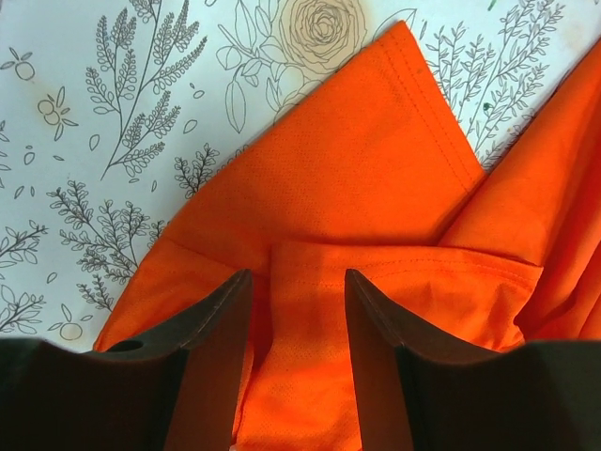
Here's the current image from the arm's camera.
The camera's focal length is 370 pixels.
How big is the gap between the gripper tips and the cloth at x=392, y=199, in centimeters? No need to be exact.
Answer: Approximately 7 cm.
